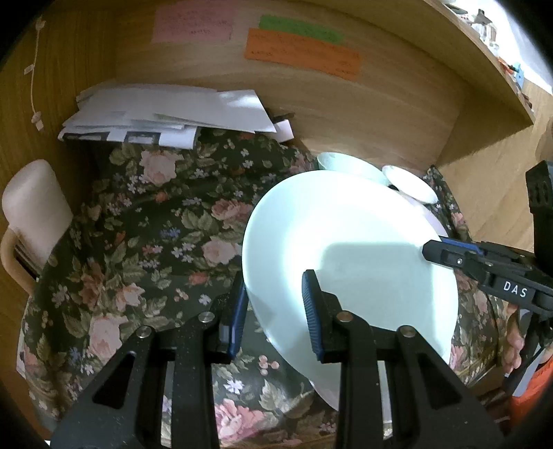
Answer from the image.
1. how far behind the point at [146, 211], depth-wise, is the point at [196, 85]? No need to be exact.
0.05 metres
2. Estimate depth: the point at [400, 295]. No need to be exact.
0.13 metres
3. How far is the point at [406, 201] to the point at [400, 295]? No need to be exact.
0.10 metres
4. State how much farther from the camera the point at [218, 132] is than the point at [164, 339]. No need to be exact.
0.19 metres
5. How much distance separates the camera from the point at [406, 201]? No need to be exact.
0.18 metres
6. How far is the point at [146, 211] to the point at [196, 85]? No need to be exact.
0.24 metres
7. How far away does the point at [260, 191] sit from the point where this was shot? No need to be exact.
0.34 metres
